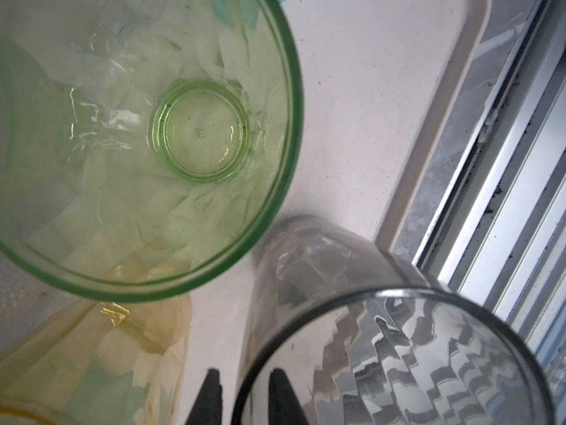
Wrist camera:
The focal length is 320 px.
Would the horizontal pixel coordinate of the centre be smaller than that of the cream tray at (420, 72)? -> yes
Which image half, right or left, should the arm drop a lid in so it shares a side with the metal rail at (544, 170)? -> right
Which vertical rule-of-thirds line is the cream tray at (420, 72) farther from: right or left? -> left
